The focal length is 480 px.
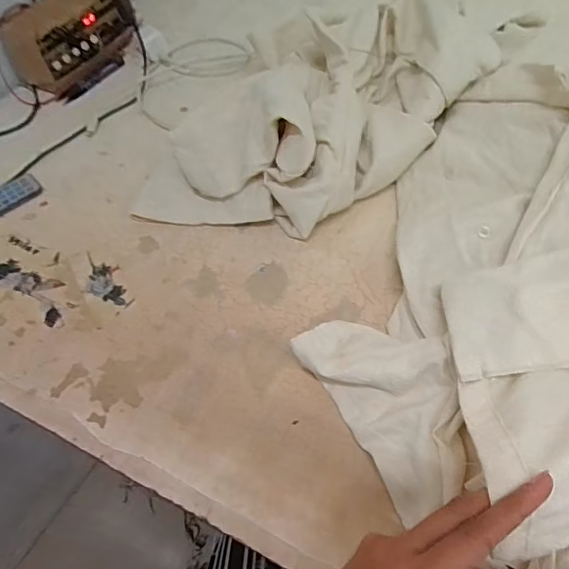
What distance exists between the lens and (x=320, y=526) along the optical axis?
1.129 ft

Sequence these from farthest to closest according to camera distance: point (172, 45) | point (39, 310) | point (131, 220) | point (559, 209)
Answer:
point (172, 45) > point (131, 220) > point (39, 310) > point (559, 209)

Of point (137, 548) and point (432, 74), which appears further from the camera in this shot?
point (137, 548)

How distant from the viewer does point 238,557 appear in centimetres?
49.4

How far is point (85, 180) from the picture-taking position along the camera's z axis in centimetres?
61.6

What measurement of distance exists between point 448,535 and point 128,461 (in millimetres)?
280

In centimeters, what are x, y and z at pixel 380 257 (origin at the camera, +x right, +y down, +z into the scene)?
(10.0, -2.6, 49.2)

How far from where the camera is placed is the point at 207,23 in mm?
791

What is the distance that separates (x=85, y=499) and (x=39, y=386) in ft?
2.588

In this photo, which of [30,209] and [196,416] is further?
[30,209]

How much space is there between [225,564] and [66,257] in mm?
372

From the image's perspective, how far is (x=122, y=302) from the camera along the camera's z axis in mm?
502

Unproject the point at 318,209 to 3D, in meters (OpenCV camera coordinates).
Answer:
(0.037, -0.074, 0.501)

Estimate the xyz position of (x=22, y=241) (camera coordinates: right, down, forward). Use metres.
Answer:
(-0.286, -0.044, 0.566)

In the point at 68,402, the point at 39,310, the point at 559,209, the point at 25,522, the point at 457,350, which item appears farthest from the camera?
the point at 25,522

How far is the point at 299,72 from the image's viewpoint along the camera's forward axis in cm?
54.4

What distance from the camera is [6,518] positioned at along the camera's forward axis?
98.7 centimetres

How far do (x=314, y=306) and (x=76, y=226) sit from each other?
0.290 meters

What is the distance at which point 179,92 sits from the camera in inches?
27.40

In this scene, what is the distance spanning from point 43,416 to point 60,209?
26.2 cm

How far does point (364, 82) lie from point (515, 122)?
177mm

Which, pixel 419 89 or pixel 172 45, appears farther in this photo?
pixel 172 45

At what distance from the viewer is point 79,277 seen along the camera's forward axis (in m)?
0.527
